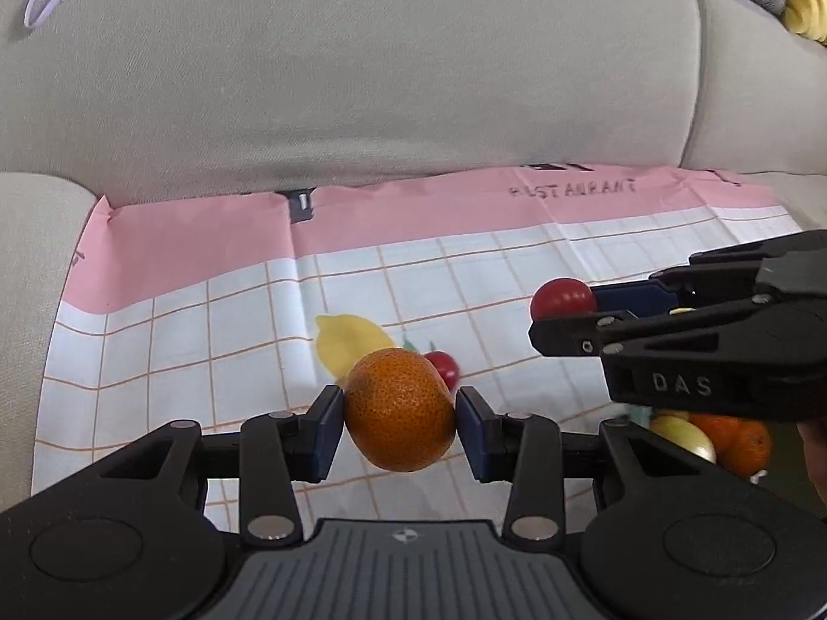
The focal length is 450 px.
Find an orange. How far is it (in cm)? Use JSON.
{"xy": [400, 413], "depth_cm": 13.4}
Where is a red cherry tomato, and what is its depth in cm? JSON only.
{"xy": [560, 297], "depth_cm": 19.9}
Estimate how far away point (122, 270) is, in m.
0.333
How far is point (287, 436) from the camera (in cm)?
10.1
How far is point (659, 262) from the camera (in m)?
0.372
